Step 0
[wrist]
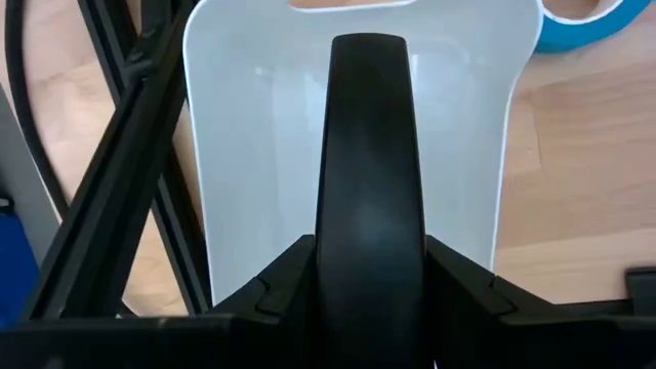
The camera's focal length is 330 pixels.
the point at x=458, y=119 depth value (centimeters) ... 19.9
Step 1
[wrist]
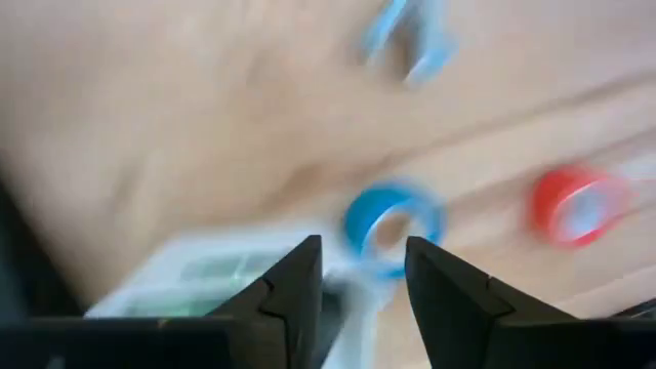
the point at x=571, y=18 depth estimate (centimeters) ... 22.2
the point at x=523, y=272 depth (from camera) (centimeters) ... 28.3
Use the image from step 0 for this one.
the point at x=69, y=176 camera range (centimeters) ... 28.0
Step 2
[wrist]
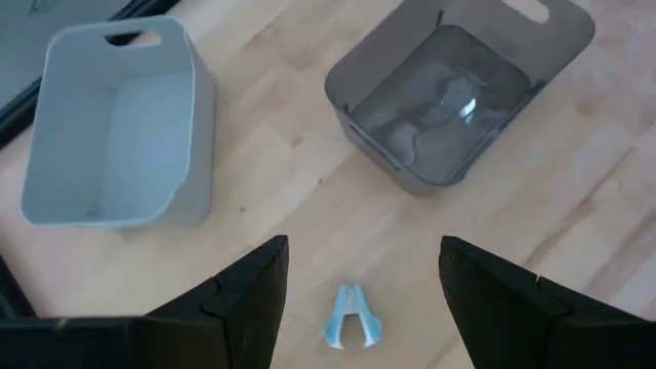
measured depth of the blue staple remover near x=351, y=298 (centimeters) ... 30.2
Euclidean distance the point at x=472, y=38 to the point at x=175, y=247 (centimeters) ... 38.6
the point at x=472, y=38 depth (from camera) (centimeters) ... 35.7
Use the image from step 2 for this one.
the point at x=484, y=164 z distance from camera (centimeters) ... 32.6
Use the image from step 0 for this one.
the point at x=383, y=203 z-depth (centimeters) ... 8.5
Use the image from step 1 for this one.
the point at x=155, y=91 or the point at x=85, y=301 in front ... point at x=155, y=91
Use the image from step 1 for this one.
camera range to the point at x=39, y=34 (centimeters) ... 17.2
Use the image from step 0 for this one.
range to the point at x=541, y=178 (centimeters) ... 20.2
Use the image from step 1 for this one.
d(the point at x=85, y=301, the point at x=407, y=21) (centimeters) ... 27.6
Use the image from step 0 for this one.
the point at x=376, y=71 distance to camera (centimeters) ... 10.1
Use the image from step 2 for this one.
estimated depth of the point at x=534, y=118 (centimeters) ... 33.0
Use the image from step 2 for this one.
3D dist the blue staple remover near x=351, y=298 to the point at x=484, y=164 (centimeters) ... 18.3
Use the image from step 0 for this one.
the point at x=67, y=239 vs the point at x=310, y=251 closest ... point at x=310, y=251
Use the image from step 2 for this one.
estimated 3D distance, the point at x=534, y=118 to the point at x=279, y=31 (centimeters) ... 29.4
